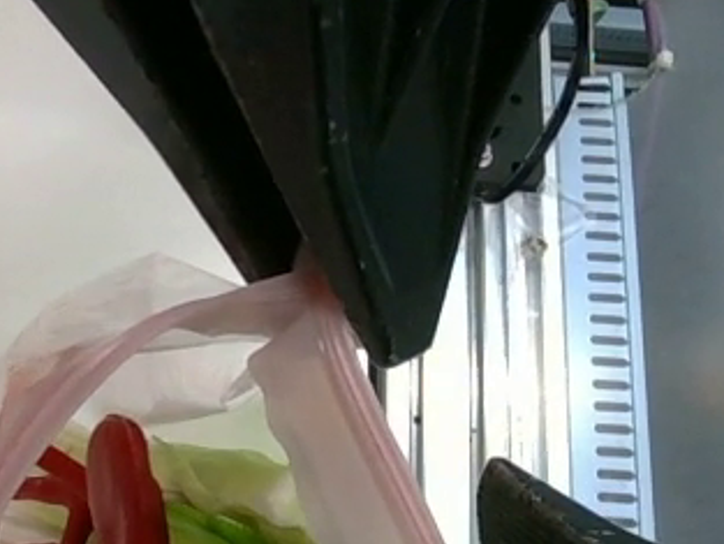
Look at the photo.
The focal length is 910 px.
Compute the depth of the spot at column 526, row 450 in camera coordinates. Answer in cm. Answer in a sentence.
From where the picture was taken, the spot at column 526, row 450 is about 43.9 centimetres away.
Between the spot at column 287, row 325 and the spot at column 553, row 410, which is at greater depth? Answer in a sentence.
Of the spot at column 287, row 325 and the spot at column 553, row 410, the camera is farther from the spot at column 553, row 410.
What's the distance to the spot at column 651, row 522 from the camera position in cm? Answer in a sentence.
The z-distance from the camera to the spot at column 651, row 522 is 43.5 centimetres.
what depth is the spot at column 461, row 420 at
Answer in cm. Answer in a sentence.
The range from the camera to the spot at column 461, row 420 is 44.0 centimetres.
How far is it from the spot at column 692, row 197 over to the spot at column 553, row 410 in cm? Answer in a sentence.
The segment joining the spot at column 692, row 197 and the spot at column 553, row 410 has a length of 14.3 centimetres.
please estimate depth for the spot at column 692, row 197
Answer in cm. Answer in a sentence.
The range from the camera to the spot at column 692, row 197 is 50.5 centimetres.
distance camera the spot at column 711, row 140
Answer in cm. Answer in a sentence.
The spot at column 711, row 140 appears at a camera distance of 52.0 centimetres.
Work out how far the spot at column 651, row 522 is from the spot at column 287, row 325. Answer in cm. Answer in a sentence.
Taking depth into account, the spot at column 651, row 522 and the spot at column 287, row 325 are 37.0 centimetres apart.
